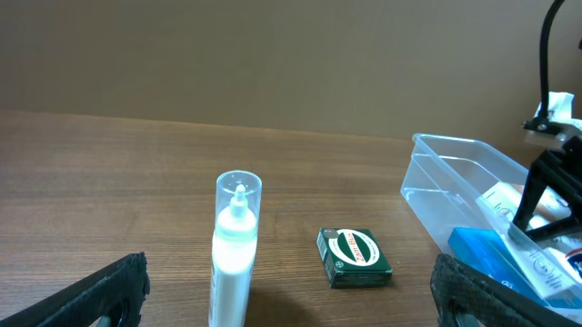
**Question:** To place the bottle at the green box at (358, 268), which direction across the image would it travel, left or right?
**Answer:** right

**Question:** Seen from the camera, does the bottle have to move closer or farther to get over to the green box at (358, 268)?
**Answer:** farther

